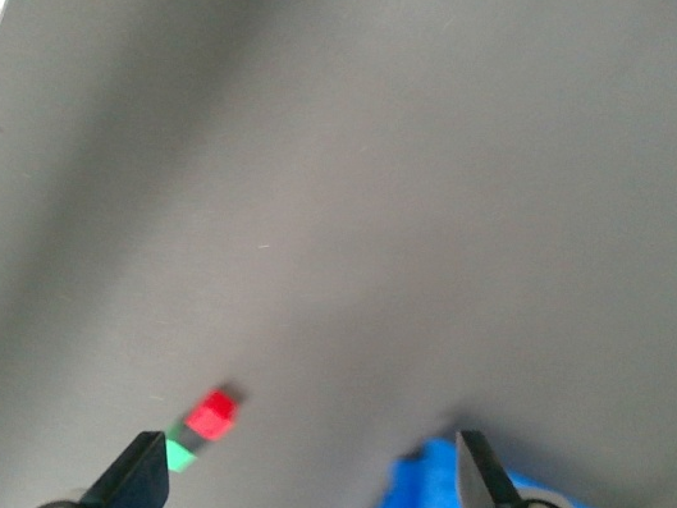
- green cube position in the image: (179, 458)
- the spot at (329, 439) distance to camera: 23.0 in
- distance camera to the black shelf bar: black shelf bar not visible
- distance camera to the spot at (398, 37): 17.5 in
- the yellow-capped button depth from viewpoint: not visible
